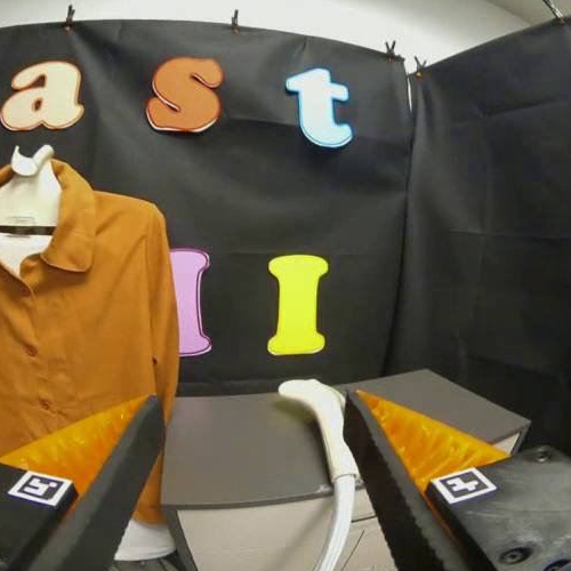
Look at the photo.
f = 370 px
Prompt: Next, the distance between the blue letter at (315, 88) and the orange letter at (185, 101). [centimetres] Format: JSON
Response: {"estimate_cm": 39.0}

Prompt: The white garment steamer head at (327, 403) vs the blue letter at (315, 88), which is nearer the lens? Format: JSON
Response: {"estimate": "white garment steamer head"}

